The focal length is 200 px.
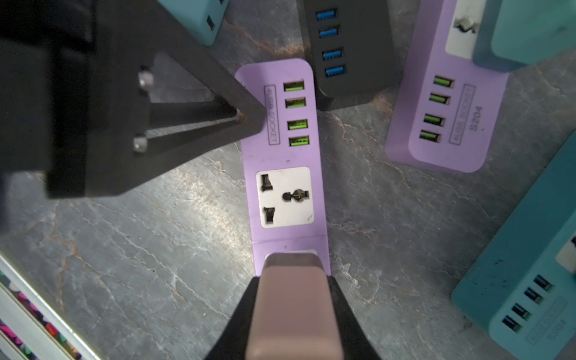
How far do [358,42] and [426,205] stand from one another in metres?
0.121

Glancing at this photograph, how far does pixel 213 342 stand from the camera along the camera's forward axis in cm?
16.6

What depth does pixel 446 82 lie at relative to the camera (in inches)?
4.86

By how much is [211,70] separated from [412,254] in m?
0.179

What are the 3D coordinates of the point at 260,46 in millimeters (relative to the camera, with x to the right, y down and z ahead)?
(-23, -89, 152)

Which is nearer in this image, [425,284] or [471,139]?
[471,139]

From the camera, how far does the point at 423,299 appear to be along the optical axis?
0.529ft

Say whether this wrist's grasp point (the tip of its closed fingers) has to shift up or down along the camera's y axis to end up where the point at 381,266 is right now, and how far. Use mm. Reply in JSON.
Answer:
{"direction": "down", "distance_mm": 19}

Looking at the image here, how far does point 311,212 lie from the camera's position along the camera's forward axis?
127 millimetres

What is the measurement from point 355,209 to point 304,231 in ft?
0.169

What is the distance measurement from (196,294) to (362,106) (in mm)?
191

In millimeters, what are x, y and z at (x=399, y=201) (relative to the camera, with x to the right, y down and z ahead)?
(84, 21, 157)

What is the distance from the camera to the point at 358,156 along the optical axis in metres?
0.155

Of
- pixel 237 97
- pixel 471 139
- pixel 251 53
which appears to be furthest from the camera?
pixel 251 53

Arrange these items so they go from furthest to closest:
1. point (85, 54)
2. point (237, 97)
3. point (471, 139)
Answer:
point (471, 139)
point (237, 97)
point (85, 54)

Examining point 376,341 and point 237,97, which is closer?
point 237,97

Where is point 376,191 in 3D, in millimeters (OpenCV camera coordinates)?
(67, 13, 157)

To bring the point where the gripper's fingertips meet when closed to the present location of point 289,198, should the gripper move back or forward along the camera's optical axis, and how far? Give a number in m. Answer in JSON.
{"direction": "forward", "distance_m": 0.033}

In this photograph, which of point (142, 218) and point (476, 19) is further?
point (142, 218)

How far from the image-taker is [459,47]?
12.0 centimetres

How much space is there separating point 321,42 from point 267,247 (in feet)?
0.401

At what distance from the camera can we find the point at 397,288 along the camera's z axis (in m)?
0.161

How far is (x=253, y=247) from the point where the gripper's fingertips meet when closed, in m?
0.042

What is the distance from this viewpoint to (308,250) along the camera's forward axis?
12.9 centimetres

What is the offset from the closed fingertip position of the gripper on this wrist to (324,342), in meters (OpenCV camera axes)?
(0.010, -0.006, -0.037)

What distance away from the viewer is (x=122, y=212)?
0.528 feet
